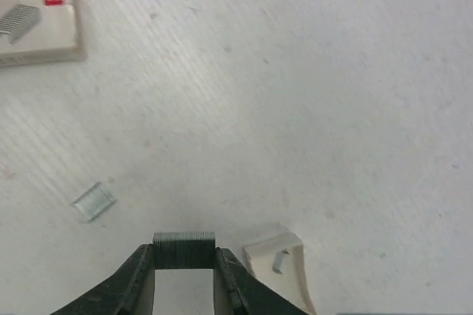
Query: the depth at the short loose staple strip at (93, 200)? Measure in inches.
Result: Approximately 7.8 inches.
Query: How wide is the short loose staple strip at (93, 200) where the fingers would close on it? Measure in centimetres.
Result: That'd be about 1.9 centimetres.
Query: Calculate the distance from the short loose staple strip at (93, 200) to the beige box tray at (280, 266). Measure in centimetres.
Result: approx 11.0 centimetres
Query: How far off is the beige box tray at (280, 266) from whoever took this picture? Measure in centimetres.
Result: It's roughly 21.6 centimetres from the lens.
